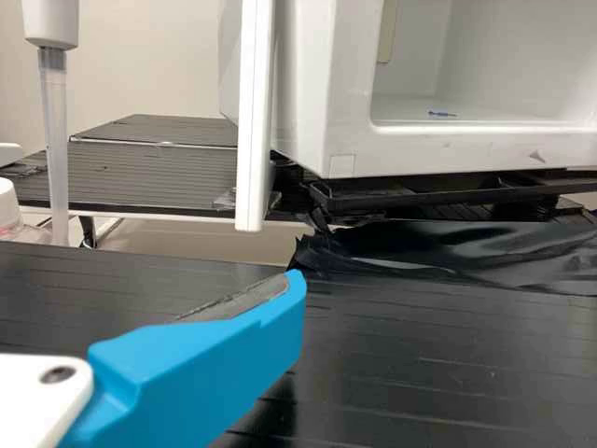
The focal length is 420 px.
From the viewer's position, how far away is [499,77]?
474 mm

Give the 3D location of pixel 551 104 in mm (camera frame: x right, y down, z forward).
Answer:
(250, -118, 416)

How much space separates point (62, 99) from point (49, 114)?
0.01 m

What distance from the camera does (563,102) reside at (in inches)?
15.90

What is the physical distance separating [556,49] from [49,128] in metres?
0.45

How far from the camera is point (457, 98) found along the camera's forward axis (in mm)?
541

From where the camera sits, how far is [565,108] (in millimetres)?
403

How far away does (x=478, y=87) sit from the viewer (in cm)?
50.5

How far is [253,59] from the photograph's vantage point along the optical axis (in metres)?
0.26

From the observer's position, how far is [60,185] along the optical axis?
301 millimetres

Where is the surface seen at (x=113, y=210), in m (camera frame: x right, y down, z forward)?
(-0.154, -0.011, 0.352)

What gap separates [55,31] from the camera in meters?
0.27

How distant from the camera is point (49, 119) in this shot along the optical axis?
0.940 ft

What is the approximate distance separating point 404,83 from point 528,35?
0.17 meters

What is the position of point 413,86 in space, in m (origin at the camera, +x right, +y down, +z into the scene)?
(0.159, -0.189, 0.582)
